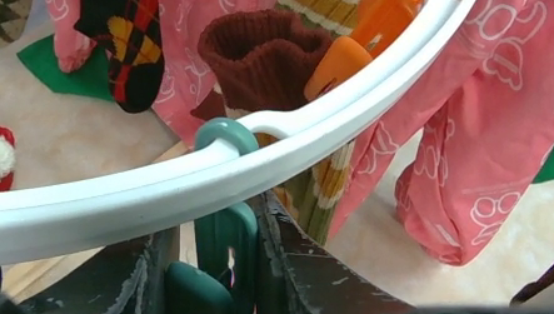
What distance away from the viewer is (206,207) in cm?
9.7

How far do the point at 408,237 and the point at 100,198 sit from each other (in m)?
0.56

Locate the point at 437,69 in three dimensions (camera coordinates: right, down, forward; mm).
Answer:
(104, -58, 367)

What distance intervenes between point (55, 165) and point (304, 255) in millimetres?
520

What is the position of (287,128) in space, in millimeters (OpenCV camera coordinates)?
(2, -5, 102)

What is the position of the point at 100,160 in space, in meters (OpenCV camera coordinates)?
(-0.192, 0.004, 0.571)

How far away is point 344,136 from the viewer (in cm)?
11.1

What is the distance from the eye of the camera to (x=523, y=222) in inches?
25.55

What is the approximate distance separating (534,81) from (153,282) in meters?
0.33

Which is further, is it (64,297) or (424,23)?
(424,23)

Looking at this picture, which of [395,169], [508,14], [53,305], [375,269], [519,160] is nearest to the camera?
[53,305]

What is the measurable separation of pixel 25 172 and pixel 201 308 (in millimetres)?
503

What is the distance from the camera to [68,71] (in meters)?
0.60

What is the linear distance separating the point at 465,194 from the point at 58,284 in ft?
1.29

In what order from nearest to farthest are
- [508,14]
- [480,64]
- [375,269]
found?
[508,14] → [480,64] → [375,269]

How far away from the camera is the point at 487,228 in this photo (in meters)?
0.47

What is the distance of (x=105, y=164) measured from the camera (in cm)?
57.1

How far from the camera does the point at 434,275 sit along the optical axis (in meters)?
0.59

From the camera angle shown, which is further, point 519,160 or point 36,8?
point 36,8

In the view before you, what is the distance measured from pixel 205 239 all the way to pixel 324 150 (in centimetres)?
3.1

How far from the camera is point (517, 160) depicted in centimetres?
40.0

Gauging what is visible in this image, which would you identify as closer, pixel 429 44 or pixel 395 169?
pixel 429 44

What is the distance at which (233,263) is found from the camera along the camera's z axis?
11.9 centimetres
